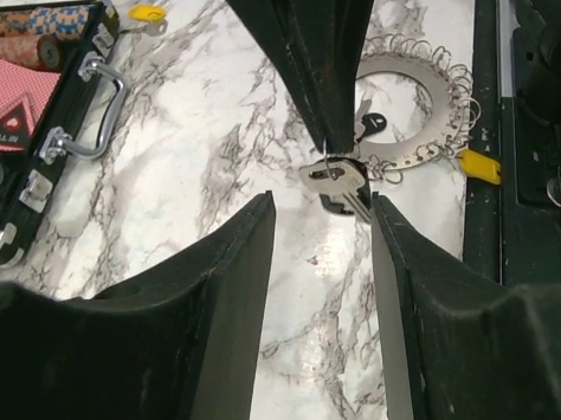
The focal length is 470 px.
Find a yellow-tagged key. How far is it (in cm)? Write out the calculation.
Location: (482, 167)
Edges: (458, 159), (500, 172)
Size in pixels = sqrt((500 - 458)^2 + (172 - 159)^2) = 44 px
Actual size: about 3.8 cm
Depth = focal length * actual size / size in pixels = 470 * 3.8 / 44 = 40.6 cm
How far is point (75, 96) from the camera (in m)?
0.431
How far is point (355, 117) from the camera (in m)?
0.420
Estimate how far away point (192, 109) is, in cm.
44.5
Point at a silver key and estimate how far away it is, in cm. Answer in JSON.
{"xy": [342, 183], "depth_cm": 17.6}
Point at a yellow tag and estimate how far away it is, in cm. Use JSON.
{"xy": [147, 13], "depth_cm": 53.2}
